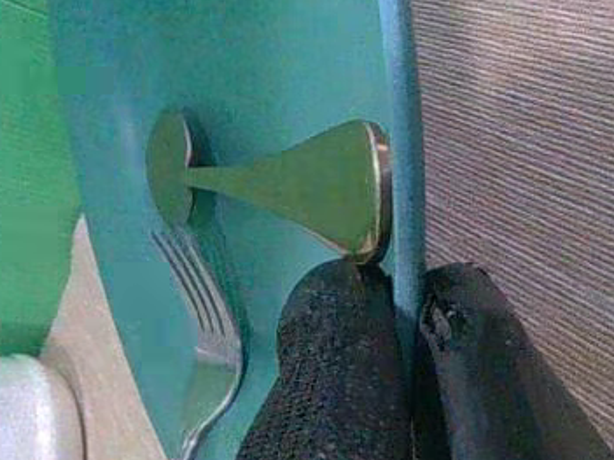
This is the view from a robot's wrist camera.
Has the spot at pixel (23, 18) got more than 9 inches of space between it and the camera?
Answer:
yes
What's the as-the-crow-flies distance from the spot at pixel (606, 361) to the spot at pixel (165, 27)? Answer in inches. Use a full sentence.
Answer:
Between the spot at pixel (606, 361) and the spot at pixel (165, 27), the distance is 6.2 inches.
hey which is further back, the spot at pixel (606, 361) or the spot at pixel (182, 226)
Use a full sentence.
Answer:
In this photo, of the spot at pixel (606, 361) and the spot at pixel (182, 226), the more distant one is the spot at pixel (182, 226).
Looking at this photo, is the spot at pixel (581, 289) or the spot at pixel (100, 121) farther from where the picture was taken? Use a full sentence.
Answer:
In this photo, of the spot at pixel (581, 289) and the spot at pixel (100, 121), the more distant one is the spot at pixel (100, 121).
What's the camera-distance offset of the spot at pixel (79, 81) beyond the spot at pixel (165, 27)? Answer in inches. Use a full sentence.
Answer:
The camera's distance to the spot at pixel (79, 81) is greater than its distance to the spot at pixel (165, 27) by 2.1 inches.
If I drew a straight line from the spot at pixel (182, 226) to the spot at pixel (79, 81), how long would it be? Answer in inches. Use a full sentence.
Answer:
The estimated distance from the spot at pixel (79, 81) to the spot at pixel (182, 226) is 3.3 inches.
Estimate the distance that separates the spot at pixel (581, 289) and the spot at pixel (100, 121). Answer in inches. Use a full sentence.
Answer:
The distance separating the spot at pixel (581, 289) and the spot at pixel (100, 121) is roughly 7.4 inches.
